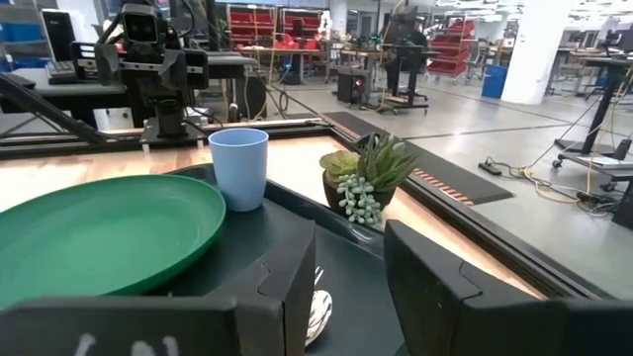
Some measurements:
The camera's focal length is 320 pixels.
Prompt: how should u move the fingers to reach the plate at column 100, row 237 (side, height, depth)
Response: Getting the fingertips onto the plate at column 100, row 237 requires moving 10.5 inches to the left, 5.5 inches down and 9.1 inches forward.

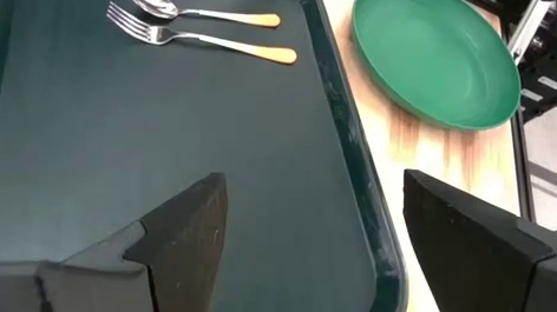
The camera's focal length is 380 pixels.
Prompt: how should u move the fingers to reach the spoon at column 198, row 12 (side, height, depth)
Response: Getting the fingertips onto the spoon at column 198, row 12 requires moving 4.1 inches to the left, 0.9 inches up and 14.2 inches forward.

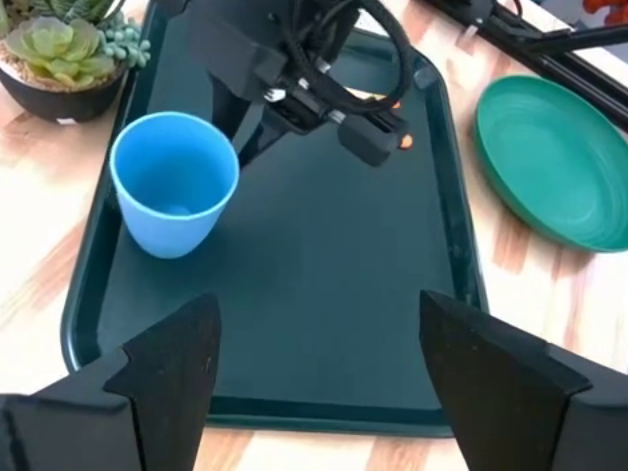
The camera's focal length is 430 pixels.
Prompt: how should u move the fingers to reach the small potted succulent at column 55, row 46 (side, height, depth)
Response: Getting the fingertips onto the small potted succulent at column 55, row 46 requires moving 7.0 inches to the left, 3.1 inches up and 9.9 inches forward.

